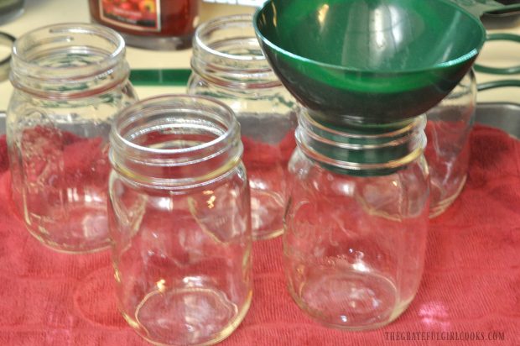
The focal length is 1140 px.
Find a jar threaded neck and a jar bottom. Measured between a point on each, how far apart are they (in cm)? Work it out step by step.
Jar threaded neck: at (69, 60), depth ≈ 72.6 cm
Jar bottom: at (350, 299), depth ≈ 67.4 cm
Offset in the image plane ≈ 22.7 cm
Depth offset = 72.6 - 67.4 = 5.2 cm
Straight-line distance = sqrt(offset in the image plane^2 + depth offset^2) = sqrt(22.7^2 + 5.2^2) = 23.3 cm
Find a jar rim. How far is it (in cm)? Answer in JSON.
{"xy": [158, 101], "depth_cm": 64.5}
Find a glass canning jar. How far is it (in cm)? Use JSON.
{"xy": [65, 131], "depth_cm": 72.3}
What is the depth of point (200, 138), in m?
0.66
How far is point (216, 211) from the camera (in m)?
0.66
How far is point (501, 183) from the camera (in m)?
0.76
